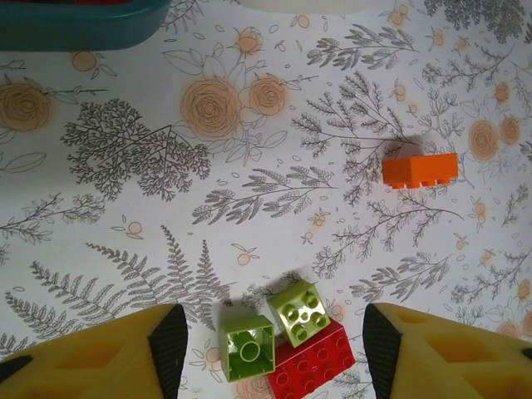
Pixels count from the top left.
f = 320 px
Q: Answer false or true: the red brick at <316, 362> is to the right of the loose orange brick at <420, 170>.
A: False.
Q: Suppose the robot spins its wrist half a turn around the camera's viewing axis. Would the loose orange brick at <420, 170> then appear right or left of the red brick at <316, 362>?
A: Left.
